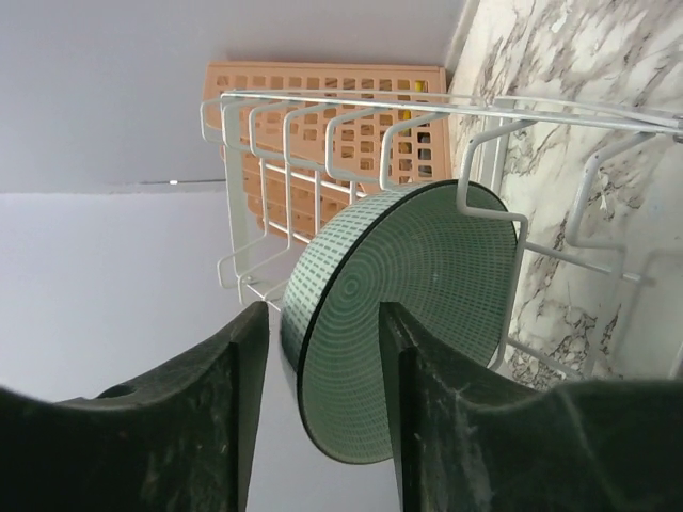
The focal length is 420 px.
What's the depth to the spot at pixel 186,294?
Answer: 73.6 cm
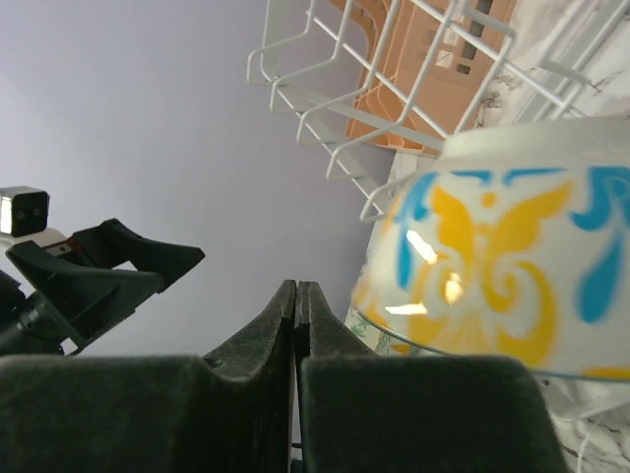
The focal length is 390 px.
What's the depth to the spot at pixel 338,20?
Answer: 64.7 cm
